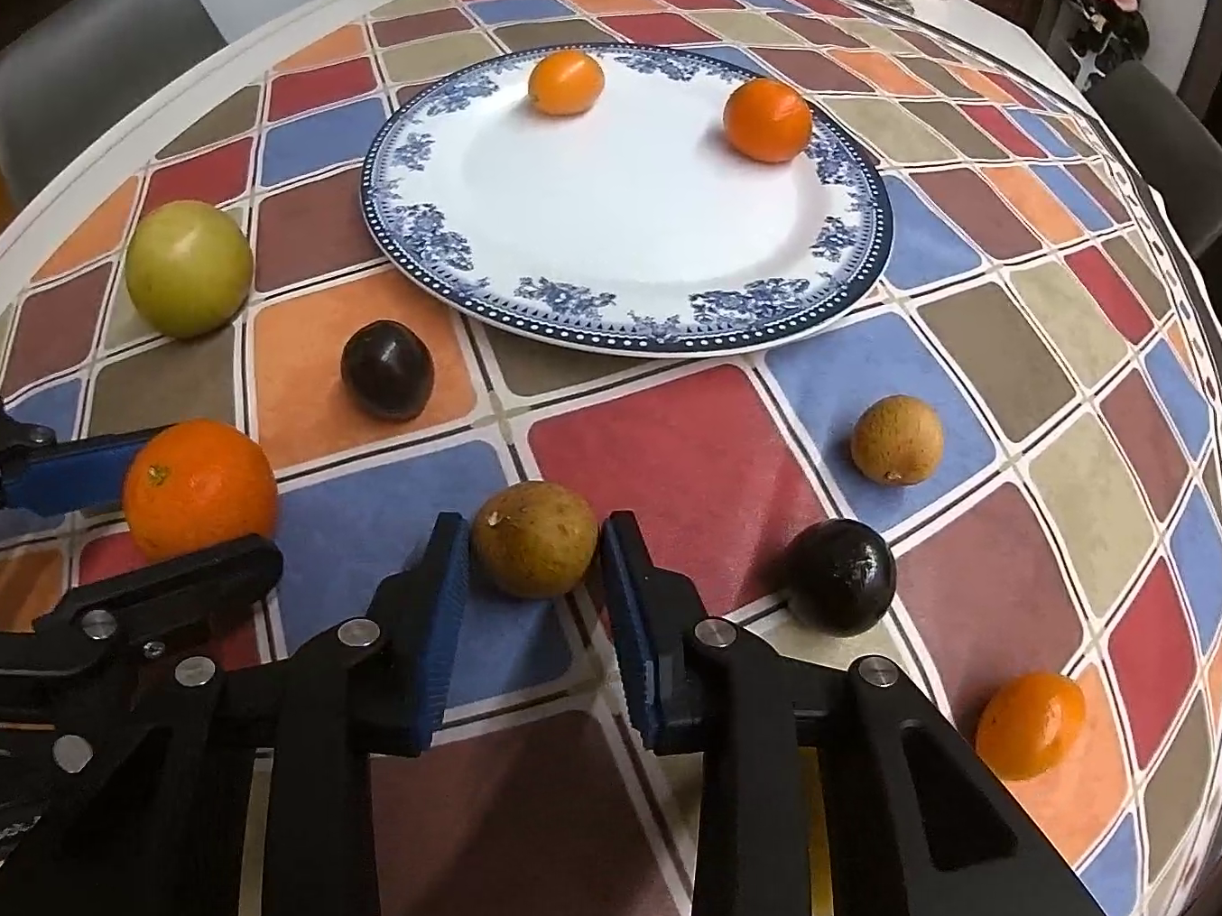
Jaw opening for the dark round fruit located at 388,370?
2.8 cm

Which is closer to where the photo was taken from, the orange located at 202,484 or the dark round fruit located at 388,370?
The orange

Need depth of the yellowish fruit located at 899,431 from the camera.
12.2 cm

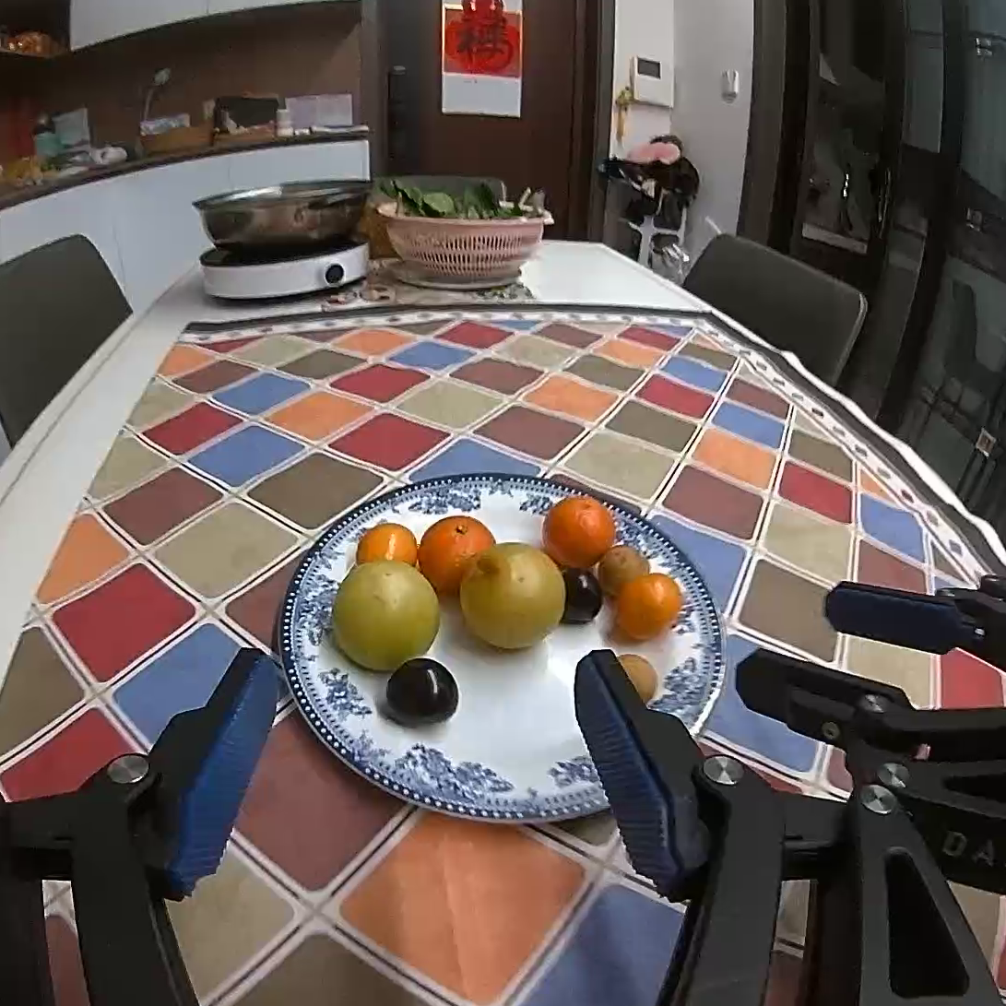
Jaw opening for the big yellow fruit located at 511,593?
4.7 cm

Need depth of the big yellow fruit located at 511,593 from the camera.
23.7 cm

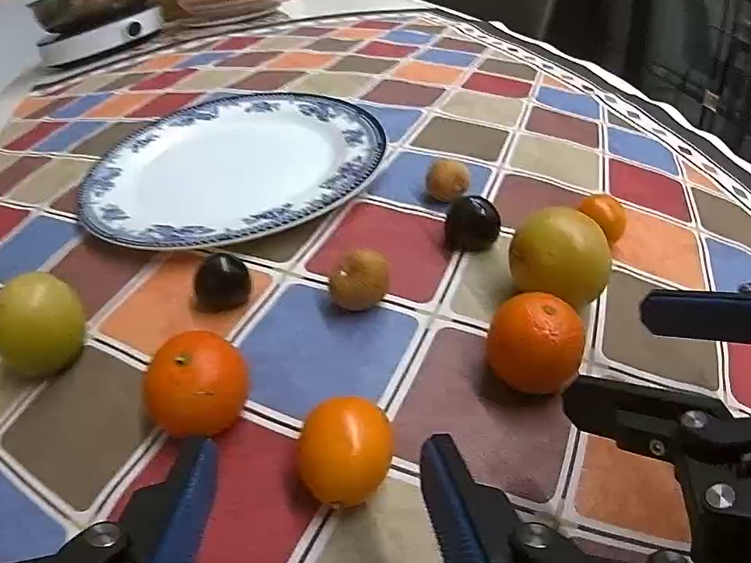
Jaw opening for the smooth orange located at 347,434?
3.0 cm

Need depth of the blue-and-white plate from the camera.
31.7 cm

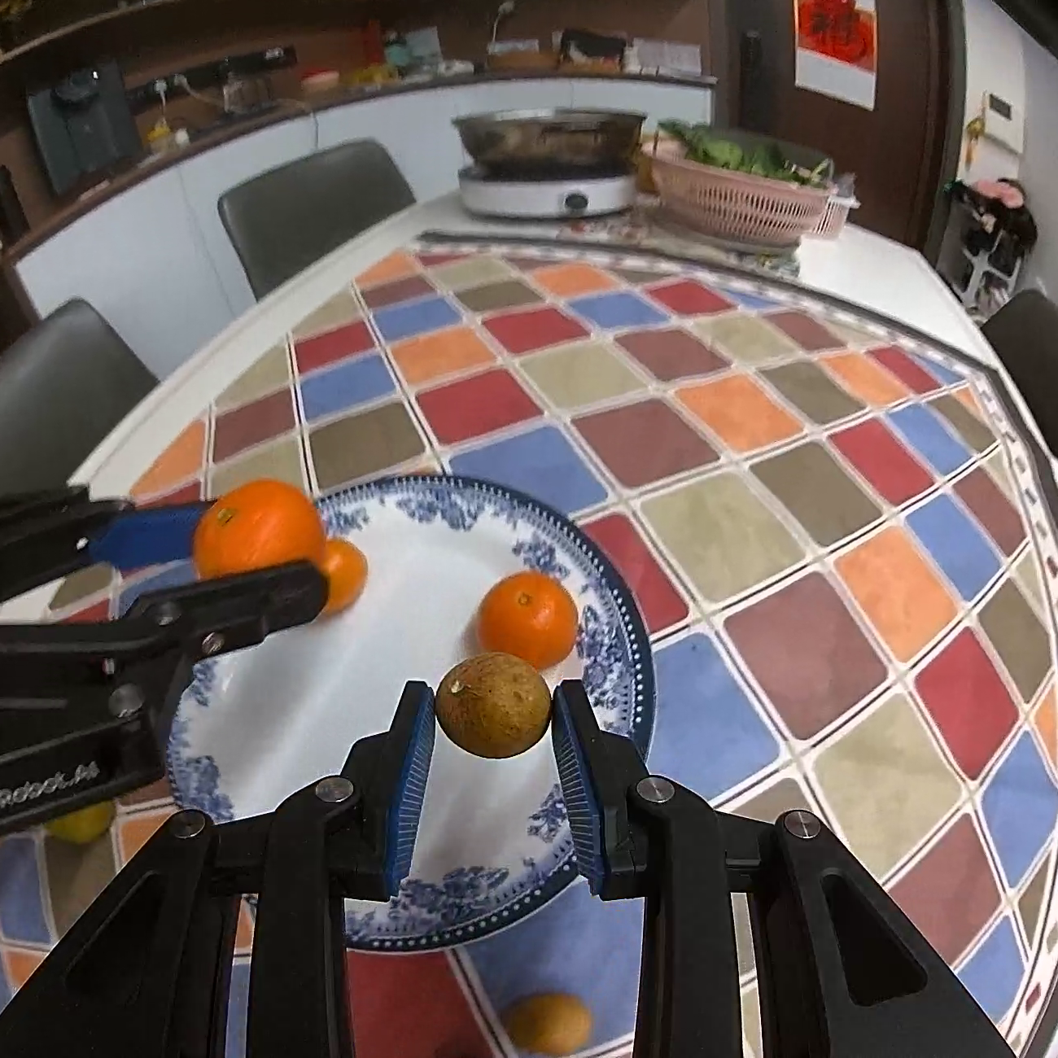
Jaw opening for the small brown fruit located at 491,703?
2.6 cm

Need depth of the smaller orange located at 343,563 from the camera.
21.5 cm

